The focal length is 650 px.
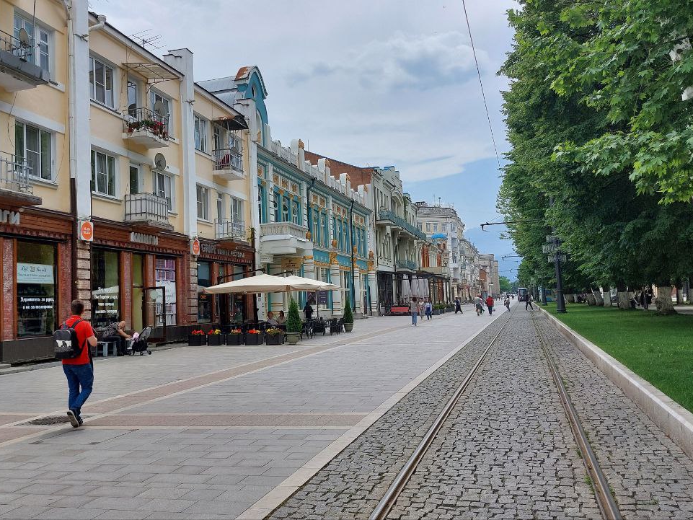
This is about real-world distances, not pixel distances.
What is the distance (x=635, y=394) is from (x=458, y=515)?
5610 millimetres

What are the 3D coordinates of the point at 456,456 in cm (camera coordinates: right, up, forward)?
(108, -194, 648)

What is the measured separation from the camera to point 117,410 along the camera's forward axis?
9506 mm

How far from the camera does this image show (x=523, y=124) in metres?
24.8

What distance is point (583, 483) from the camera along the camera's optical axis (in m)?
5.52

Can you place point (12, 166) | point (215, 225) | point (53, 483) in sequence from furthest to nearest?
point (215, 225)
point (12, 166)
point (53, 483)

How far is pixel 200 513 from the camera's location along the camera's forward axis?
15.3 ft

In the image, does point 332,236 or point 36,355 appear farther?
point 332,236

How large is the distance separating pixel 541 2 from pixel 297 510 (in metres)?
14.7

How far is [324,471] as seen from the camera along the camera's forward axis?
591 cm

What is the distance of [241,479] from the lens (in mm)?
5577

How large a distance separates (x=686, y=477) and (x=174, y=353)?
16610 millimetres

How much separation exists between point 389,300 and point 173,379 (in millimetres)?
50716

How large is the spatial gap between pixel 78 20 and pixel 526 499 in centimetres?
1931

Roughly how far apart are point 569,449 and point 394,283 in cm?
5803

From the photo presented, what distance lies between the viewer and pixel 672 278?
81.1 ft

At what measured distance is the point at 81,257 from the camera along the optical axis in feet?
61.4

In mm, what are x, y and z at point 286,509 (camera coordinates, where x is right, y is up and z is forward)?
(-452, -1874, 4848)

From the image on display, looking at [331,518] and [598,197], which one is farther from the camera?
[598,197]

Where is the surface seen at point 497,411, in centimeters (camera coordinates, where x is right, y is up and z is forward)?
(206, -207, 902)

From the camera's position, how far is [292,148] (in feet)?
128

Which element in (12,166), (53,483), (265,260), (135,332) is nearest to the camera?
(53,483)

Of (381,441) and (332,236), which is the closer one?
(381,441)
